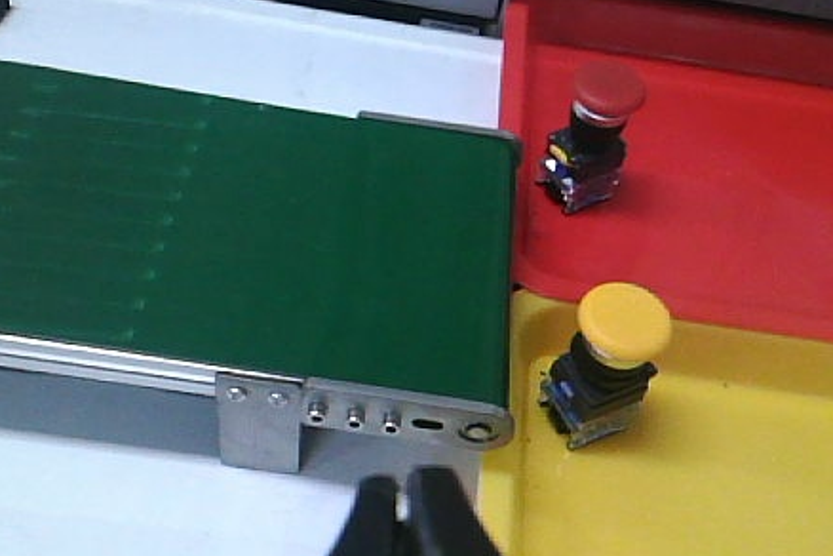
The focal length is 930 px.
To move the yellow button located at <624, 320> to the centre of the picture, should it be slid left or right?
left
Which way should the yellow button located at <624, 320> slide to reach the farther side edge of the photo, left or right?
left
